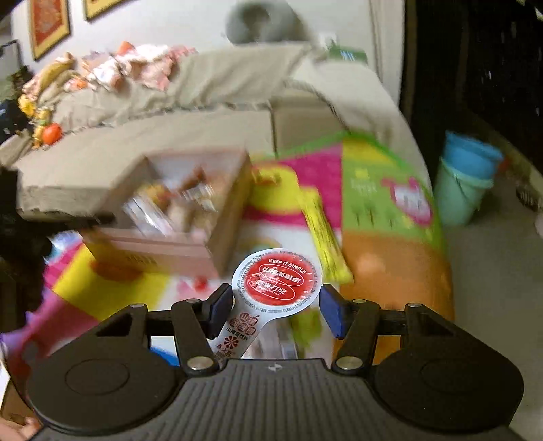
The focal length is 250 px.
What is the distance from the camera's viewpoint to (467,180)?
0.854 m

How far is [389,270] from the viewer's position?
270mm

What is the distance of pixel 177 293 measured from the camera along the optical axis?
0.882 ft

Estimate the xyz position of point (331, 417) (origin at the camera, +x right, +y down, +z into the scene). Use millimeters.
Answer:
(11, 37, 39)

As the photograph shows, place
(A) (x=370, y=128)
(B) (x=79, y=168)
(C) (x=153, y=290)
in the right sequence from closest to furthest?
(C) (x=153, y=290) < (A) (x=370, y=128) < (B) (x=79, y=168)

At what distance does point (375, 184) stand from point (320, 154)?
12.4 centimetres

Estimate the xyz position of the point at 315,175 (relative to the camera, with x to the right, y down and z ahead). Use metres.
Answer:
(0.068, -0.093, 0.427)

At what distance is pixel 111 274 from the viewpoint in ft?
0.934

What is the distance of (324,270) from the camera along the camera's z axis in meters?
0.272

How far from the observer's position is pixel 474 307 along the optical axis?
748 mm

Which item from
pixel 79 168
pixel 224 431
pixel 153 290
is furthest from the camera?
pixel 79 168

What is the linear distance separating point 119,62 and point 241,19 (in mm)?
667

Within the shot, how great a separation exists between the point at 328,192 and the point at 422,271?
18.6 cm

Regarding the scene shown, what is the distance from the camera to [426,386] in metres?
0.042

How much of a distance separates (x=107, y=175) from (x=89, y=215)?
522 millimetres

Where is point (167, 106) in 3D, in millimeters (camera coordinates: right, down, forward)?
(-527, -599, 1049)

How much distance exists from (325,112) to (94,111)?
1465mm

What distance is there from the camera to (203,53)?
87.9 cm

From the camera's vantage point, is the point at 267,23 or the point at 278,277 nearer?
the point at 278,277

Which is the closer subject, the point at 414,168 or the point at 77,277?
the point at 77,277

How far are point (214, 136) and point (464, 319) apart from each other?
3.659 ft

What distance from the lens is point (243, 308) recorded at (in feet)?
0.421

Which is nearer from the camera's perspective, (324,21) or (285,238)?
(285,238)
